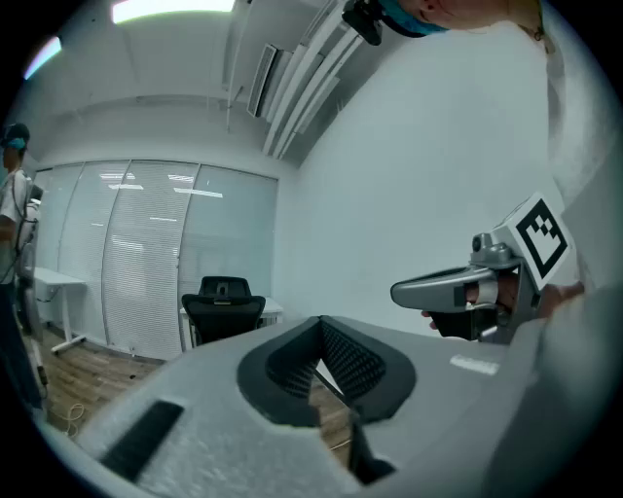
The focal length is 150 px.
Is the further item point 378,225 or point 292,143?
point 292,143

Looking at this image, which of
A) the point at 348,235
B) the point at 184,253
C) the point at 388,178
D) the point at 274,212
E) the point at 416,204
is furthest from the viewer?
the point at 274,212

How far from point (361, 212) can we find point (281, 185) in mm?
1530

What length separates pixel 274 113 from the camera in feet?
4.59

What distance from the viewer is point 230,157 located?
1729 millimetres

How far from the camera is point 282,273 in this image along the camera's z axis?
74.52 inches

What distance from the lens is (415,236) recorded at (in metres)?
0.64

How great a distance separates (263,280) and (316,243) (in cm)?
89.5

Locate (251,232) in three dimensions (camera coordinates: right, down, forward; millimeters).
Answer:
(-811, -187, 1798)

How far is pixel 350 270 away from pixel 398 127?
1.02 m

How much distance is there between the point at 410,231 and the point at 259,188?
76.10 inches

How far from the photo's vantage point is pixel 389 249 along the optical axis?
76.3cm

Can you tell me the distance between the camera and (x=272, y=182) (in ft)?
6.63

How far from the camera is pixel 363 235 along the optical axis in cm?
94.3

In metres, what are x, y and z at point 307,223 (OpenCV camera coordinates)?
(-0.087, -0.283, 1.686)

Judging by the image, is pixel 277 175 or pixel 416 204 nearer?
pixel 416 204

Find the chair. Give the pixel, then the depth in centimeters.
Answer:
(223, 303), 78.6 centimeters

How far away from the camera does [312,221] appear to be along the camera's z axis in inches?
61.54
